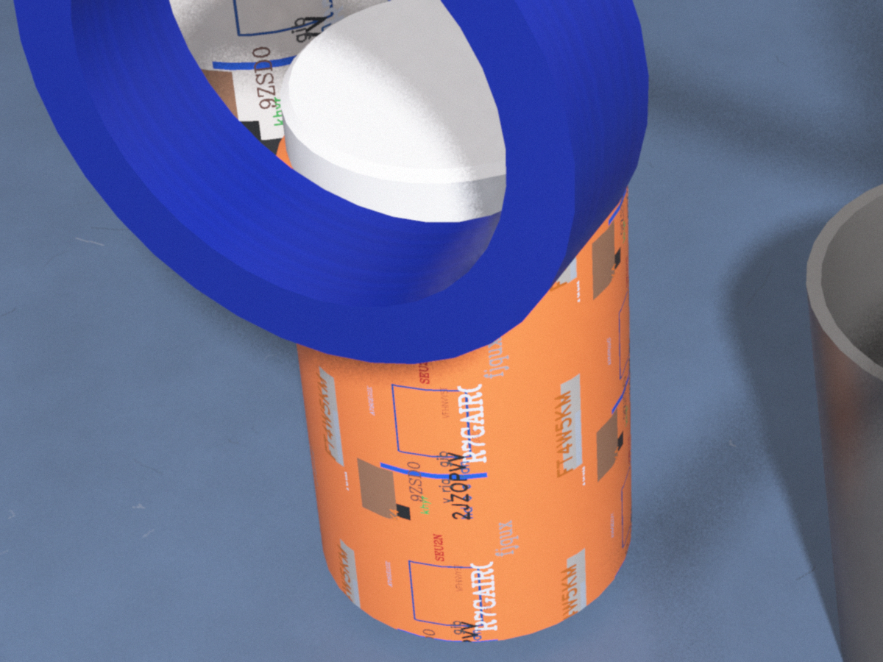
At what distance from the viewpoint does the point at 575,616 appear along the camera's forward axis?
22.44 inches

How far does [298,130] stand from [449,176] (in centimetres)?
3.6

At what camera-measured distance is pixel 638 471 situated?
0.607 metres

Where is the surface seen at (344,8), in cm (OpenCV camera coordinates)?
(-2.6, -8.6, 64.2)

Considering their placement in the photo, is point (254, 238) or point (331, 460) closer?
point (254, 238)

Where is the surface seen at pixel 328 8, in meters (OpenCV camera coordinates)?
(-0.030, -0.086, 0.639)

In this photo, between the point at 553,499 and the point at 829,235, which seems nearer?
the point at 829,235

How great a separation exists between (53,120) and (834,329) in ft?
0.554

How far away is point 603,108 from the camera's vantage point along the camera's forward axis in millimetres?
341

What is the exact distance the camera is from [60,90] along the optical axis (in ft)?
1.255

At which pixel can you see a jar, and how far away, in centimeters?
(488,434), 51.6 centimeters

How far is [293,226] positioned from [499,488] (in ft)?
0.481

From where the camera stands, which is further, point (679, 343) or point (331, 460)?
point (679, 343)

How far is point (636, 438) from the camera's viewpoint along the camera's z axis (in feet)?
2.021

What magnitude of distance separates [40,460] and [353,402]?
0.134 metres

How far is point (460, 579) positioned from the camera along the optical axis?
0.544 metres

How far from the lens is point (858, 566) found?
1.682 ft

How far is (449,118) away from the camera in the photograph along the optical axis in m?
0.490
